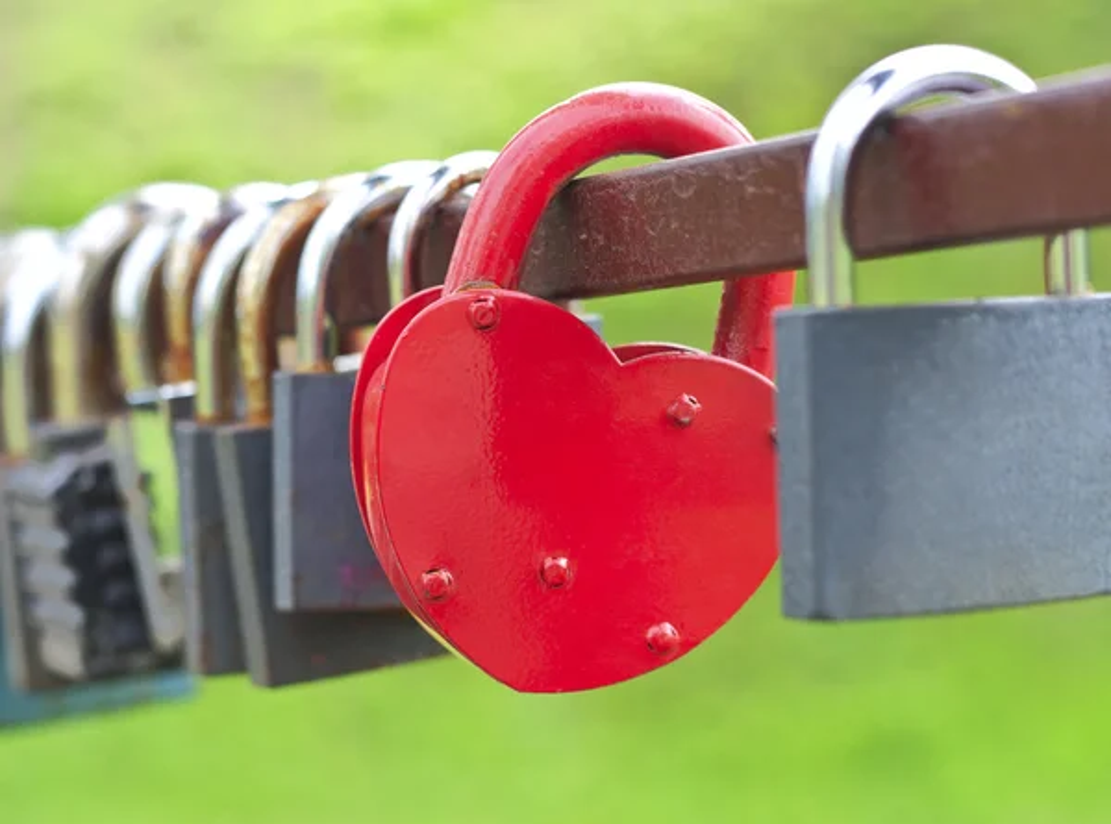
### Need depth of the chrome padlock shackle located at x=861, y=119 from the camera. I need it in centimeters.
about 52.6 centimeters

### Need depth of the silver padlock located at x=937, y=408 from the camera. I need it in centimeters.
about 51.9 centimeters

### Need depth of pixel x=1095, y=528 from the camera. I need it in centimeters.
about 54.3 centimeters

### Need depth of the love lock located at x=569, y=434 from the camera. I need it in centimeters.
about 59.8 centimeters

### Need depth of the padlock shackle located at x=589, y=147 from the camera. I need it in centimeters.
about 61.8 centimeters

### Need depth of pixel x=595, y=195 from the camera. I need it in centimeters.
about 62.1 centimeters

